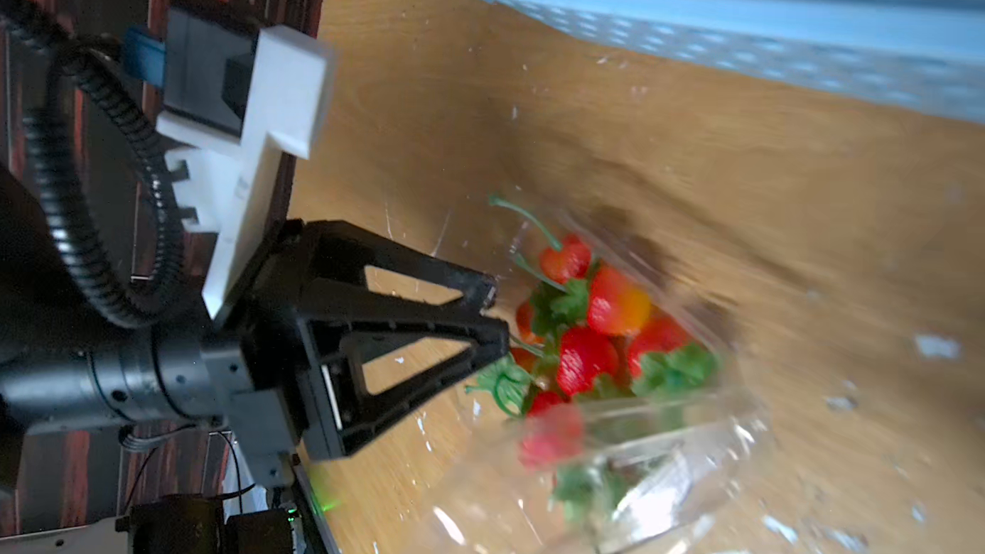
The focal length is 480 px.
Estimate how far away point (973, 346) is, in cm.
11.2
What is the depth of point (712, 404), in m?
0.151
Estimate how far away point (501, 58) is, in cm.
25.4
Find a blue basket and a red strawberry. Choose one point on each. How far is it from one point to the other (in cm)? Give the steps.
Blue basket: pixel (977, 42), depth: about 5.9 cm
Red strawberry: pixel (588, 356), depth: about 17.2 cm
Offset across the image: about 4.3 cm
Depth offset = 17.2 - 5.9 = 11.3 cm
Total distance = sqrt(offset across the image^2 + depth offset^2) = sqrt(4.3^2 + 11.3^2) = 12.1 cm
